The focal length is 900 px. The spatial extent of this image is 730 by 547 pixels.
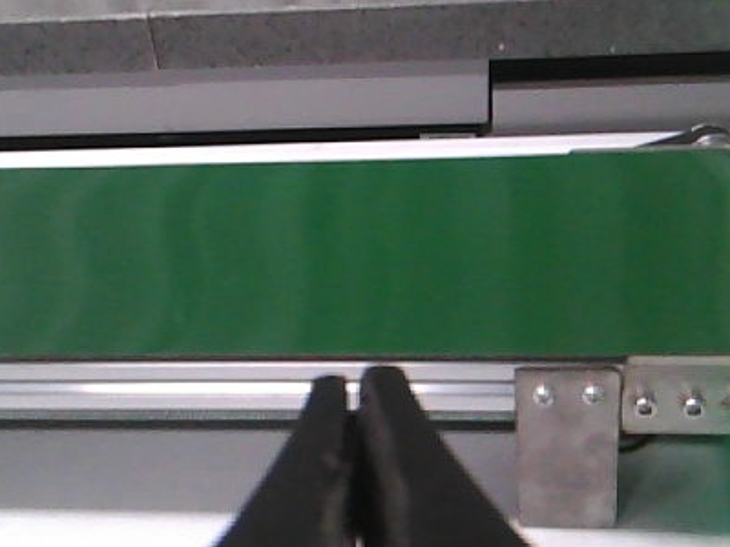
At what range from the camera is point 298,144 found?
0.62m

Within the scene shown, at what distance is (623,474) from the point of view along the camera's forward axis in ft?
1.16

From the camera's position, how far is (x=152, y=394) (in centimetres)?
32.2

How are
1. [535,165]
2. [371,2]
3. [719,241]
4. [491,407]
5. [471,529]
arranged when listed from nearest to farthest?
[471,529] < [491,407] < [719,241] < [535,165] < [371,2]

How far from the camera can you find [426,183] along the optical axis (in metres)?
0.41

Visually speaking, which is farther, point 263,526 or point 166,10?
point 166,10

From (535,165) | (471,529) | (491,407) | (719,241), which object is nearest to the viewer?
(471,529)

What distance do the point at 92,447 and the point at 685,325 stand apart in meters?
0.24

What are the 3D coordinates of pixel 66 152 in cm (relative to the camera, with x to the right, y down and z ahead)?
(-21.4, -8.7, 63.7)

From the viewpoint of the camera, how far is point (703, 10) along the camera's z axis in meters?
0.54

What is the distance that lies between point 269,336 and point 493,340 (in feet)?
0.26

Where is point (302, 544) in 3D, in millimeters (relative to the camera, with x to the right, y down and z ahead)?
(-5, 22, 77)

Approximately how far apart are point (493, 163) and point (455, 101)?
19.7cm

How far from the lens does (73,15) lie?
22.92 inches

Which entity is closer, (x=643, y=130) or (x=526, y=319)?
(x=526, y=319)

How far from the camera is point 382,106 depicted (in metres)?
0.61

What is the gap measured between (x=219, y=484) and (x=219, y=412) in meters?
0.05

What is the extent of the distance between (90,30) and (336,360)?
370mm

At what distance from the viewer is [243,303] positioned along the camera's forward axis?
13.33 inches

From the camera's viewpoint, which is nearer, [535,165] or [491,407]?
[491,407]

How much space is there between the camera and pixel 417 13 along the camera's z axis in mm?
554

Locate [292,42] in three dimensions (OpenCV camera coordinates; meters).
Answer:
(-0.047, -0.150, 0.572)

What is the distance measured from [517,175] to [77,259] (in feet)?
0.64
